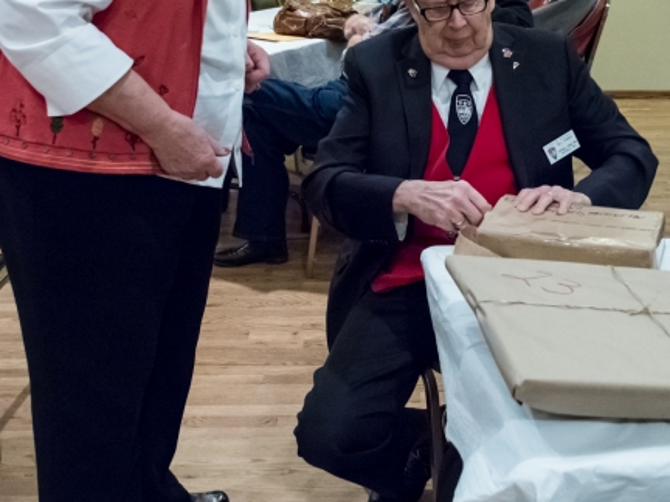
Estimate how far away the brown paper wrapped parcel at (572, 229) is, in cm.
127.7
